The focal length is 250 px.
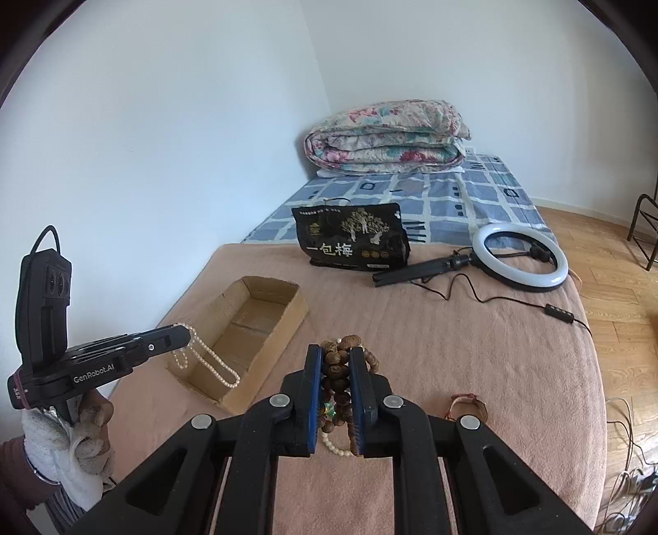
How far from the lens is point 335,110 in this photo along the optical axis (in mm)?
1311

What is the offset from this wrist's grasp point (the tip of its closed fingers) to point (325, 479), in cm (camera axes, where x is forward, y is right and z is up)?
(12.6, -0.9, -21.1)

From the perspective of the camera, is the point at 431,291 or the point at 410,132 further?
the point at 410,132

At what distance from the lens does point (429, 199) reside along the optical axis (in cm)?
79.0

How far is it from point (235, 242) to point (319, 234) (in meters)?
0.428

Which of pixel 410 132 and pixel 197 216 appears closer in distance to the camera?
pixel 197 216

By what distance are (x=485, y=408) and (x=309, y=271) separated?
1.515ft

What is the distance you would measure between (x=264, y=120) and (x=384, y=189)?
1.874 ft

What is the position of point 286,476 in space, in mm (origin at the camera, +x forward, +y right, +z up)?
(264, -59, -255)

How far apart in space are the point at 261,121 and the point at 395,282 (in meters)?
0.850

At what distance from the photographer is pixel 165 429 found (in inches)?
13.28

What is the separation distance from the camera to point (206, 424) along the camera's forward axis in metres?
0.064

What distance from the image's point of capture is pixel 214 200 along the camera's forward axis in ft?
2.370

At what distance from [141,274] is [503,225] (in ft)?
3.149

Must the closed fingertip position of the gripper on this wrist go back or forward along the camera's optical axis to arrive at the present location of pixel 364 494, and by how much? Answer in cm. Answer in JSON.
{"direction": "forward", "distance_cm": 10.1}

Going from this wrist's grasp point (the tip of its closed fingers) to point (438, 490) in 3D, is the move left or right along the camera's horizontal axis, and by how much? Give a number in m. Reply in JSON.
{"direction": "right", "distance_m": 0.024}

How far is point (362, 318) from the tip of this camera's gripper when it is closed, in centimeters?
32.8

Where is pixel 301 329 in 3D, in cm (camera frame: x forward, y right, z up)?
(46.5, -5.5, -8.1)

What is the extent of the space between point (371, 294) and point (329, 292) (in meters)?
0.088

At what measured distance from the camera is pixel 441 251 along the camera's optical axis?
538mm

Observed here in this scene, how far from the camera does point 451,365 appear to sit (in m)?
0.338

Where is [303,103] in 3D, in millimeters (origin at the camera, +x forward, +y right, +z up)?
(1067, -145, 949)

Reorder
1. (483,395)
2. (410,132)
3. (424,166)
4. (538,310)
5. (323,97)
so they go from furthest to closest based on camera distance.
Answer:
(323,97) > (424,166) > (410,132) > (538,310) > (483,395)

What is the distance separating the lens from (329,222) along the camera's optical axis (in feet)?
1.681

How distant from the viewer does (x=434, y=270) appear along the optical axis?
0.480 meters

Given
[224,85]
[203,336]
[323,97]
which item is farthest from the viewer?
[323,97]

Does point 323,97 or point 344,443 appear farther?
point 323,97
